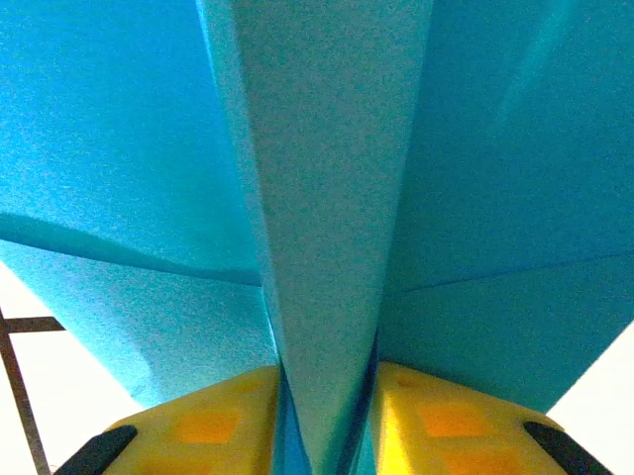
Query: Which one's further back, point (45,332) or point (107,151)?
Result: point (45,332)
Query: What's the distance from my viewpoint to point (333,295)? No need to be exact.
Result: roughly 7 cm
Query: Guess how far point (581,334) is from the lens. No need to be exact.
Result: roughly 8 cm
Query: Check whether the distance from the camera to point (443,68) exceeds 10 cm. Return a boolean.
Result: false
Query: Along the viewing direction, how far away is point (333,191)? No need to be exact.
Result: roughly 7 cm
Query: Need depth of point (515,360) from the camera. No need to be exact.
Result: roughly 9 cm
